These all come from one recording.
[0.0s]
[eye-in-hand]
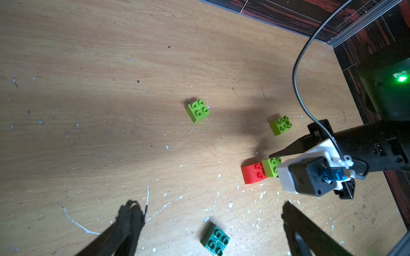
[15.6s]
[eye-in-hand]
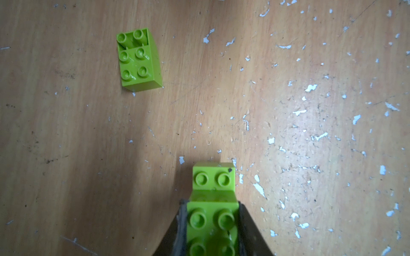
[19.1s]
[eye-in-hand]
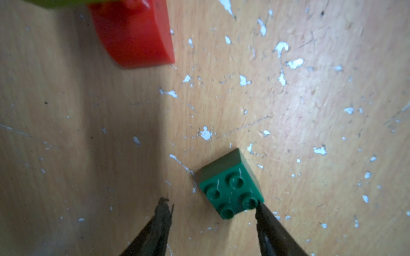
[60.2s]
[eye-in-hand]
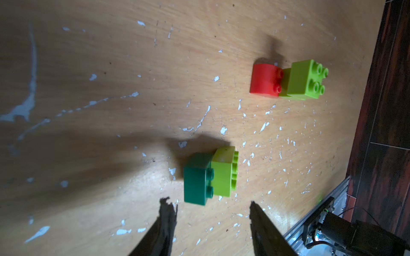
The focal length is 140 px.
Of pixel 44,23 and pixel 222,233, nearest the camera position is pixel 44,23.
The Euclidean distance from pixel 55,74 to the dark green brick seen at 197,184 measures 11 cm.
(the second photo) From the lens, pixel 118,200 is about 15 cm away.
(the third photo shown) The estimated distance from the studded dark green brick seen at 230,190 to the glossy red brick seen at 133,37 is 10 cm.
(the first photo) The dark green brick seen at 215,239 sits 22 cm from the camera.
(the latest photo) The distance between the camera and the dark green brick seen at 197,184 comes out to 12 cm.
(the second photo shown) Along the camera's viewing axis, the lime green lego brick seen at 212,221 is 8 cm out.
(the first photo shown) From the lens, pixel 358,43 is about 59 cm away.
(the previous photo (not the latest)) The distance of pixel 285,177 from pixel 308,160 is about 2 cm.
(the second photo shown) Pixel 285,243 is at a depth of 14 cm.
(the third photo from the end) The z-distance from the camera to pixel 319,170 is 14 cm.
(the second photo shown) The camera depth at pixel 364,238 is 13 cm.
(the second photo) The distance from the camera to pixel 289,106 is 14 cm.
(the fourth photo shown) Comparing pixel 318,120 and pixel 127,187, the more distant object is pixel 318,120.
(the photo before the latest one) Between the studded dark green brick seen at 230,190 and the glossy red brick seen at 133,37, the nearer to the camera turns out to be the glossy red brick.
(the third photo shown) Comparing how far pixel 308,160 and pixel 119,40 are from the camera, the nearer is pixel 119,40.
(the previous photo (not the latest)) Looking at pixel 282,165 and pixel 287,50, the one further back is pixel 282,165.
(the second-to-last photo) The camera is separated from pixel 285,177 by 11 cm.
